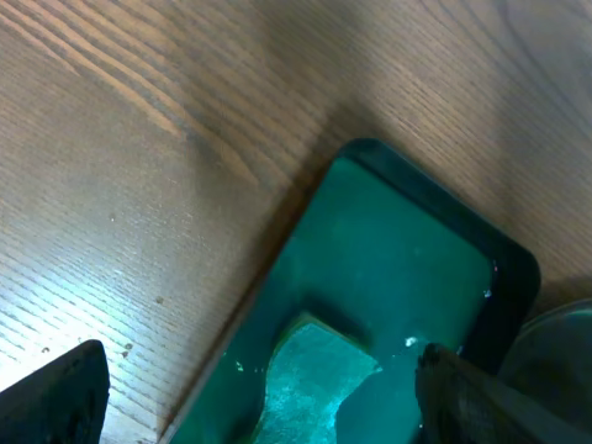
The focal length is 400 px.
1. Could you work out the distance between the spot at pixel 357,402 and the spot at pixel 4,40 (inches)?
about 14 inches
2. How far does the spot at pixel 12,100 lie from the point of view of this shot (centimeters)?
about 24 centimeters
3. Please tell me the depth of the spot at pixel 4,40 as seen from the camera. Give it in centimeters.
about 24 centimeters
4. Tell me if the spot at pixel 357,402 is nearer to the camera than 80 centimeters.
yes
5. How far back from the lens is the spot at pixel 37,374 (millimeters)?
about 70 millimeters
